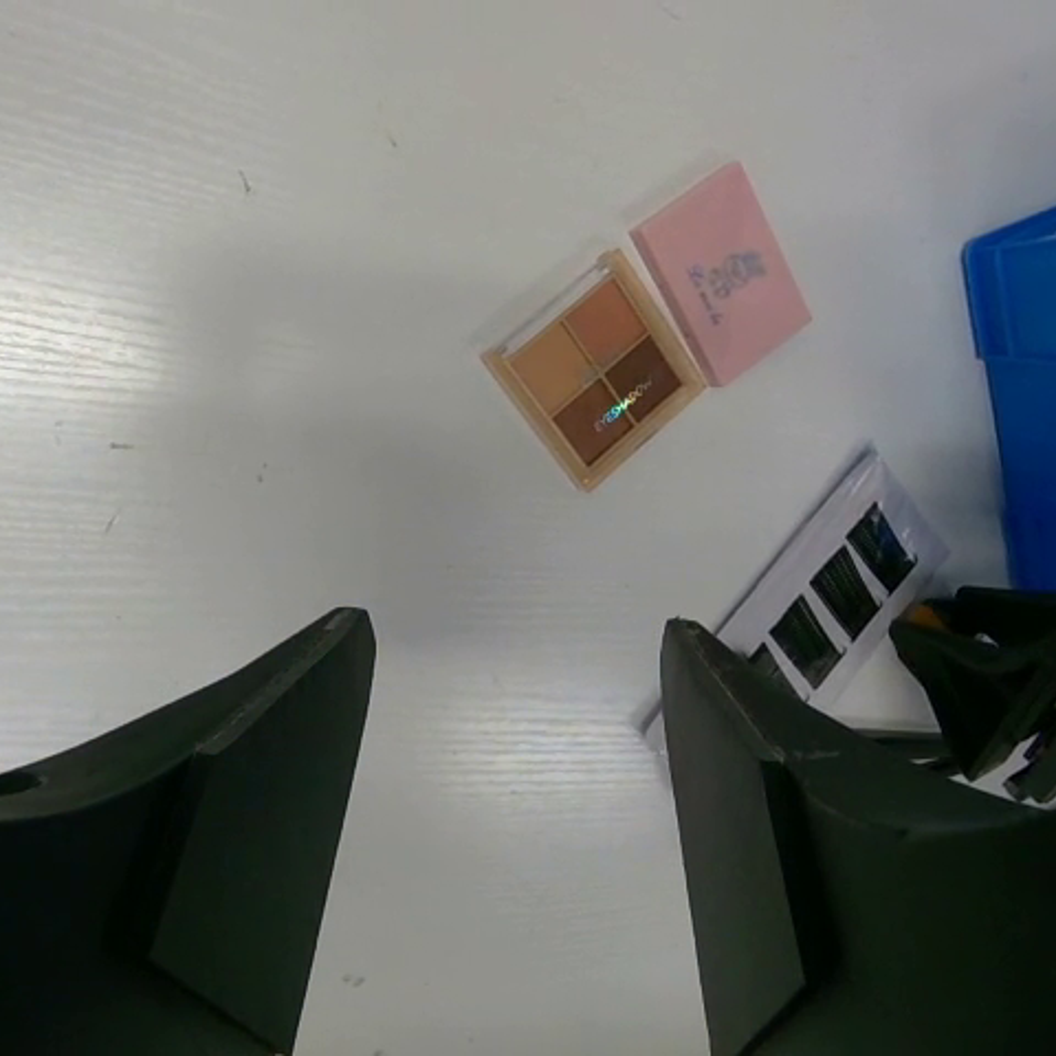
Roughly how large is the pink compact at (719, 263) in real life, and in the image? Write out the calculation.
True size ≈ 7.3 cm
Opposite edges: (683, 195), (767, 355)
Size in the image = √((767 - 683)² + (355 - 195)²) = 181 px
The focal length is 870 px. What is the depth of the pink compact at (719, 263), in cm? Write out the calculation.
Depth = focal length × true size / size in the image = 870 × 7.3 / 181 = 35.1 cm
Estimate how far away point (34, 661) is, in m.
0.29
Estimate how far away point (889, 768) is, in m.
0.08
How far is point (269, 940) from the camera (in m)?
0.10
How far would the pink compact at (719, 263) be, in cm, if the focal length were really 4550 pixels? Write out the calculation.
Depth = focal length × true size / size in the image = 4550 × 7.3 / 181 = 183.5 cm
